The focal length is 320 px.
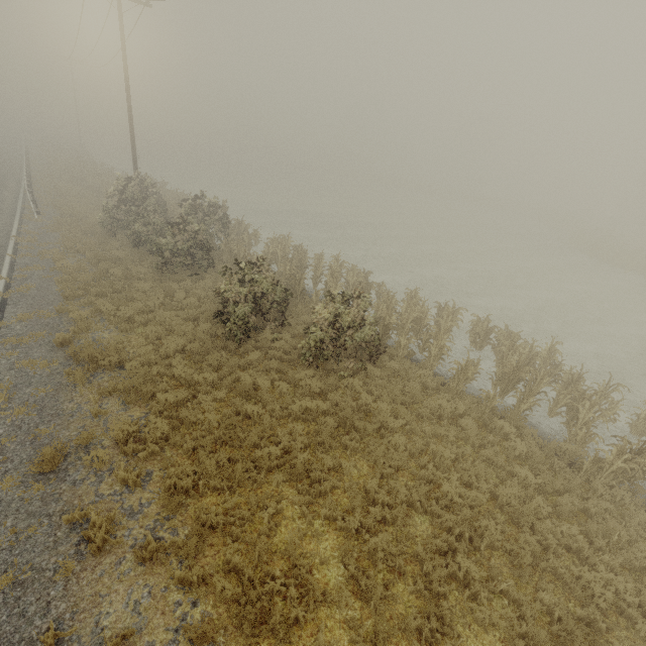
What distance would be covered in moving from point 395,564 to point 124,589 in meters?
4.81

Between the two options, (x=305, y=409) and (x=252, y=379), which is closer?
(x=305, y=409)

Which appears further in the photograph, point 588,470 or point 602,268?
point 602,268

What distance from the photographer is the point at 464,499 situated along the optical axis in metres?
7.54

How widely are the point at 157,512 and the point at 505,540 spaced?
24.4 ft

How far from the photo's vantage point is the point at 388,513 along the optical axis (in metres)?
6.92

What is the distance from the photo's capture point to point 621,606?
613 centimetres

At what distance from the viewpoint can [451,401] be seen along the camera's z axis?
10148mm

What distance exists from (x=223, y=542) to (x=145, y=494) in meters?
1.98

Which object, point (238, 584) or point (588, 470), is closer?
point (238, 584)

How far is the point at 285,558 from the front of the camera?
6.27m

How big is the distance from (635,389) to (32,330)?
23.4m

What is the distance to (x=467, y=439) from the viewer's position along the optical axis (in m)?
9.36

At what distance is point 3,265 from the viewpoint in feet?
47.6

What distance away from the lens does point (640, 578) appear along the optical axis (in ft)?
22.1

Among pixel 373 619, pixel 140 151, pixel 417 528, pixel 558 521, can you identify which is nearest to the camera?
pixel 373 619

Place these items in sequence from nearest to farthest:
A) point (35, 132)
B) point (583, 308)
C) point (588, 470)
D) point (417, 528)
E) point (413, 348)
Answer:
point (417, 528) < point (588, 470) < point (413, 348) < point (583, 308) < point (35, 132)

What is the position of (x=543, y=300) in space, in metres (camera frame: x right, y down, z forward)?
(14.85, -1.53, 21.75)

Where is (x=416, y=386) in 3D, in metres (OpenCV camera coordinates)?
(3.14, 2.12, 10.86)

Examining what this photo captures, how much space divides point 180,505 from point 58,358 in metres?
6.81

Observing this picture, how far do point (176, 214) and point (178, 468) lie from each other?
18.5 m
